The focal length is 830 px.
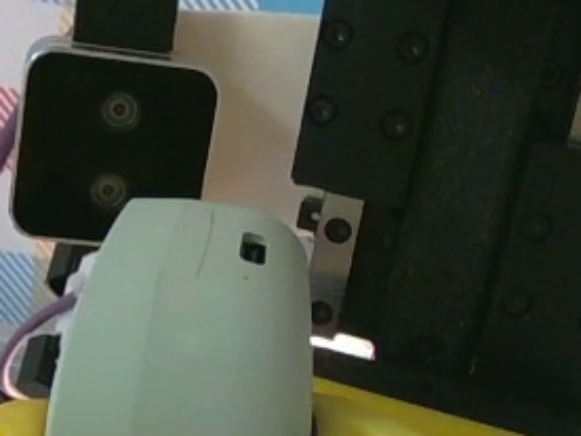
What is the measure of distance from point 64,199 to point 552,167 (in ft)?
0.318

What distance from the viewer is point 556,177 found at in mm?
167

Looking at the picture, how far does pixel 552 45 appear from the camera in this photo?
6.41 inches

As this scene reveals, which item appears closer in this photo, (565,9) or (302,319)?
(302,319)

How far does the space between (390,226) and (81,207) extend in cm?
6.5

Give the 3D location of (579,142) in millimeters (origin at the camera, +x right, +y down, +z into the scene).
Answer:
(54, -15, 166)

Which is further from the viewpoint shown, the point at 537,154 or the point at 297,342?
the point at 537,154

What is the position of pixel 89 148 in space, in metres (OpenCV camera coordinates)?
(-0.042, -0.014, 0.169)

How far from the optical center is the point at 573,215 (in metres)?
0.169

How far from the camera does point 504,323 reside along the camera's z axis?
17.5 centimetres

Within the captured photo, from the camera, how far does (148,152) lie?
17.2 centimetres

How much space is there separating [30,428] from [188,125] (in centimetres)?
9.9

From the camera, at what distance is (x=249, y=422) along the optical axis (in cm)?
8.2

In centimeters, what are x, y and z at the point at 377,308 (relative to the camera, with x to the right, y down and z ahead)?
(1.8, 1.9, 18.4)

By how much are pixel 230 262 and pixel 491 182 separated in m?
0.092

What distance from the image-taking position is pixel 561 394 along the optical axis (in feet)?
0.577

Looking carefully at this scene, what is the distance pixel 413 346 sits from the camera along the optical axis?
0.180 m

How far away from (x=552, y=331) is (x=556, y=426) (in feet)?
0.060

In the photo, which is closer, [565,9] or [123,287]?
[123,287]

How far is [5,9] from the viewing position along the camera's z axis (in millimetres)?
717

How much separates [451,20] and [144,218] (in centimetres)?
9.0
